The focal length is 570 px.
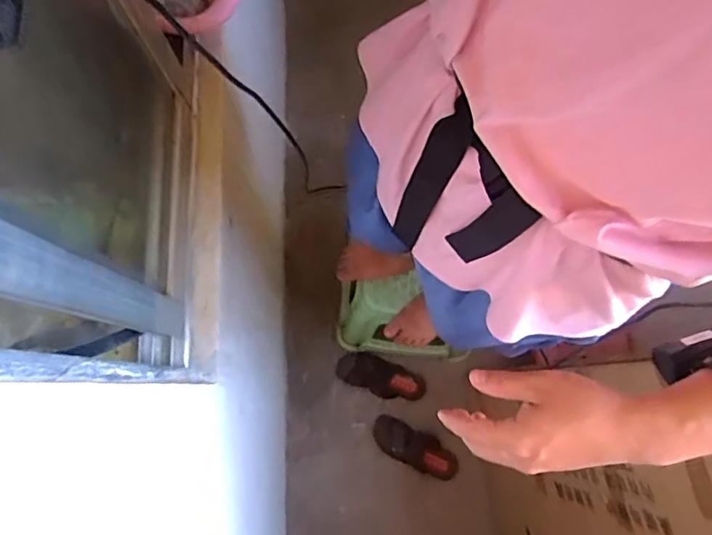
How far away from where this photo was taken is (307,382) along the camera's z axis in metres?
1.803

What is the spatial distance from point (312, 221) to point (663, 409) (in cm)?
141.0

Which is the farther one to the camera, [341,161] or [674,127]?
[341,161]

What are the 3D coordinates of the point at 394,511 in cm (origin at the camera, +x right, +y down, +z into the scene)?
(13.5, 84.7, 199.3)

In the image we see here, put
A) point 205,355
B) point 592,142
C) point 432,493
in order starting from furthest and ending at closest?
1. point 432,493
2. point 205,355
3. point 592,142

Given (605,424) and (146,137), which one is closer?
(605,424)

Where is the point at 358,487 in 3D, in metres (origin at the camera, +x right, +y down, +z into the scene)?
(0.009, 0.752, 1.962)

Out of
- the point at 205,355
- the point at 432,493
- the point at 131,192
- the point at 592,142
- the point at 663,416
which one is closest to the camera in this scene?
the point at 592,142

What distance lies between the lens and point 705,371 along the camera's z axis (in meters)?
0.415

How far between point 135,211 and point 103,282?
46.3cm

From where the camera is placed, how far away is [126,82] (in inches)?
37.13

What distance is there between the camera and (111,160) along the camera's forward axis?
3.287 feet

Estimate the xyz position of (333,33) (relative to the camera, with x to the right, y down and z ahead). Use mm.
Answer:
(-65, -685, 1681)

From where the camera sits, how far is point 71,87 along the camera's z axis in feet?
2.962

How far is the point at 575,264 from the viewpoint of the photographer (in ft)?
1.524

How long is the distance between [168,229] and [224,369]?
0.248 metres

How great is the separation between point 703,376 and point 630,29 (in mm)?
262

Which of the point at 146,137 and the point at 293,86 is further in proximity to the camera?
the point at 293,86

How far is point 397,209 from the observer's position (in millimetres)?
588

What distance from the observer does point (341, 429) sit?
5.742ft

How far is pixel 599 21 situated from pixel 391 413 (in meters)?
1.592

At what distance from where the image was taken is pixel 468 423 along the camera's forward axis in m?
0.459

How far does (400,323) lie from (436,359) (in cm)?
43.8
